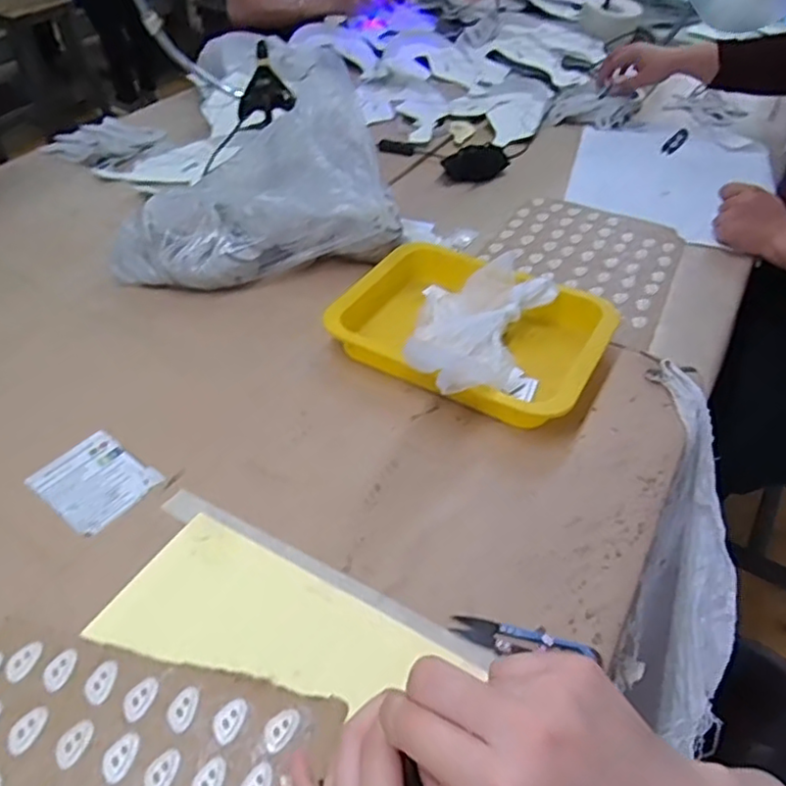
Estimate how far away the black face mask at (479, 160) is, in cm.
103.6
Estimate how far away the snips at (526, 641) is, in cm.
44.5
